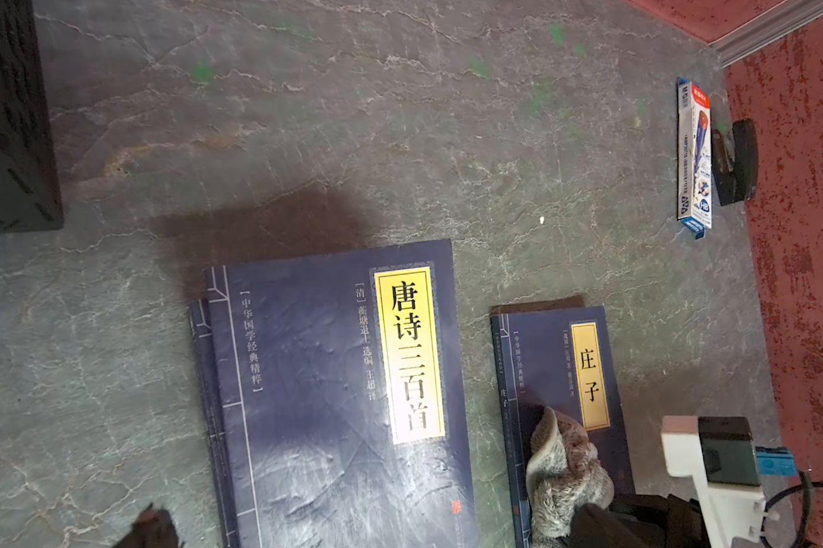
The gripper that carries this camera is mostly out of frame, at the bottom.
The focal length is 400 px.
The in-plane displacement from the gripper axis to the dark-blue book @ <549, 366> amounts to 0.156 m right and 0.123 m down.
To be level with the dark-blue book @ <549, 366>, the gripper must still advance 0.231 m.
